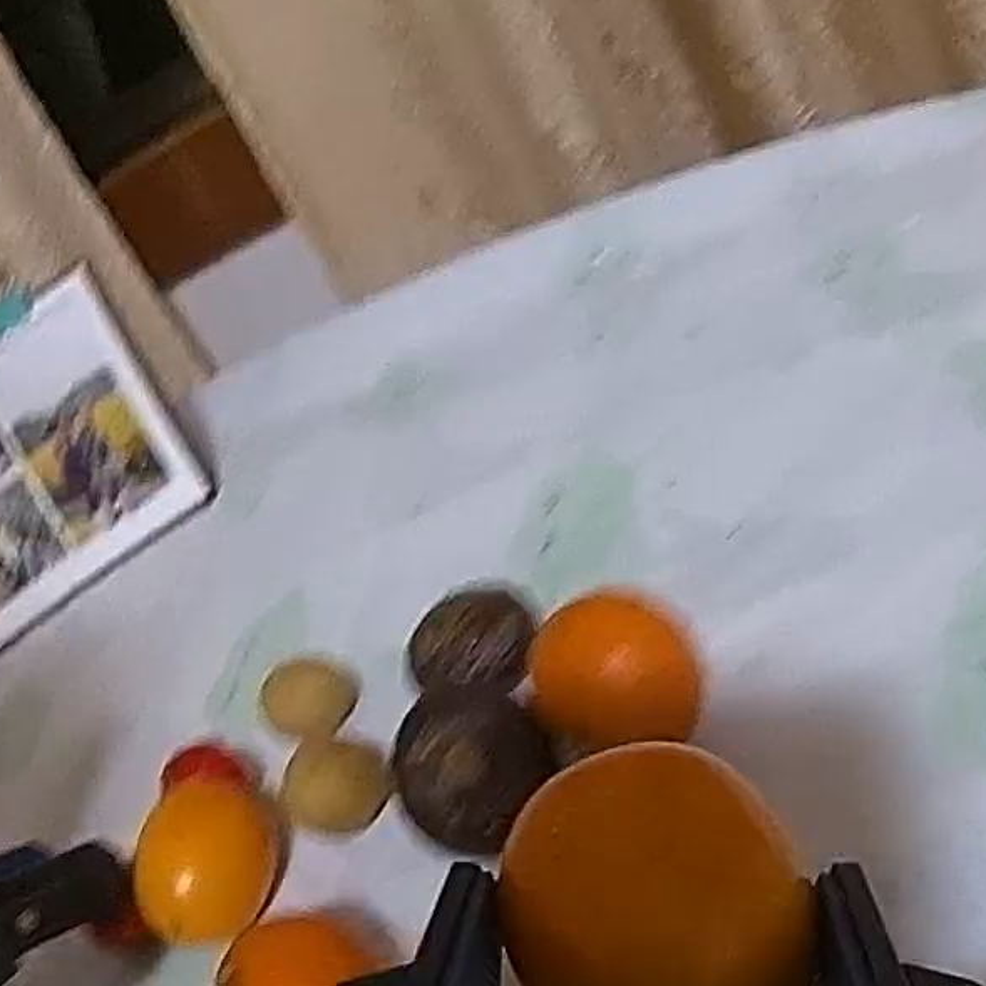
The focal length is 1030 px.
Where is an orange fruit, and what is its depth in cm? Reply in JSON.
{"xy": [653, 896], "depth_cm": 10.6}
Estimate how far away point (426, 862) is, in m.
0.239
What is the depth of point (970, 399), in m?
0.290
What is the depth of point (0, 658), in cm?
46.8
